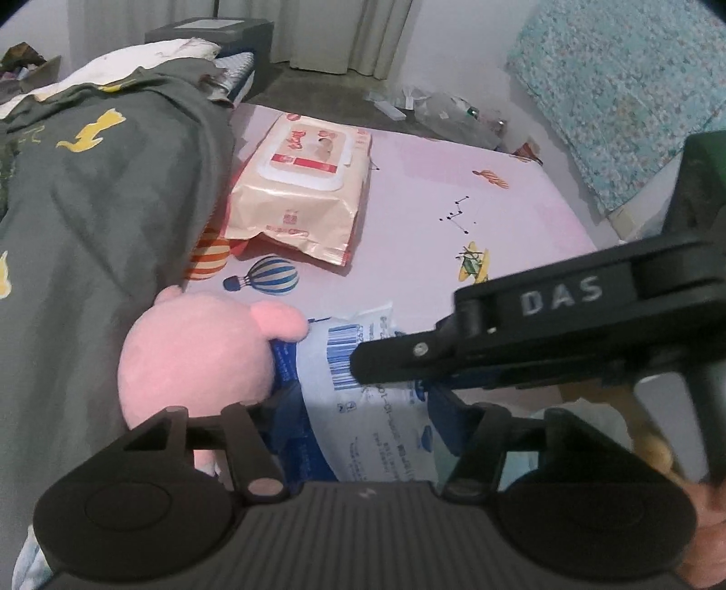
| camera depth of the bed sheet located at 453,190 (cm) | 40.3 |
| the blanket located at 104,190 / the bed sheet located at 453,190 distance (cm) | 37.7 |
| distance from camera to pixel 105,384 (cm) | 14.6 |
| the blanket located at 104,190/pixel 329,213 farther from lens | pixel 329,213 |
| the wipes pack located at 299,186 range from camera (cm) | 26.2 |
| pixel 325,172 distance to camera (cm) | 27.8 |
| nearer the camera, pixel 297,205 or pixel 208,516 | pixel 208,516 |
